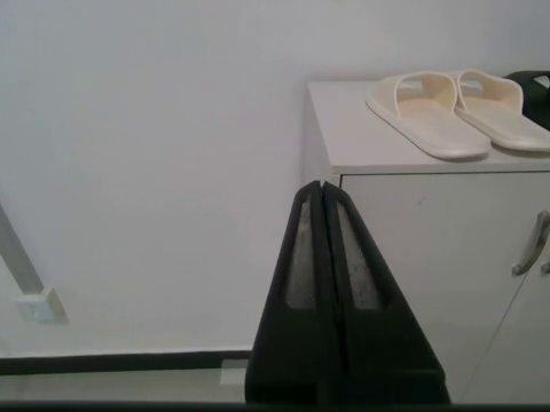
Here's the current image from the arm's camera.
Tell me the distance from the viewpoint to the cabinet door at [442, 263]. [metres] 0.375
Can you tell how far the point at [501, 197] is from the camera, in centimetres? 33.2
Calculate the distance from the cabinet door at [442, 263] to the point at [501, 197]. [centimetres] 8.7
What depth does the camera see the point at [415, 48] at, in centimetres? 50.4
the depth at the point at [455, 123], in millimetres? 347
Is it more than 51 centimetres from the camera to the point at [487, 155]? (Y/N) N
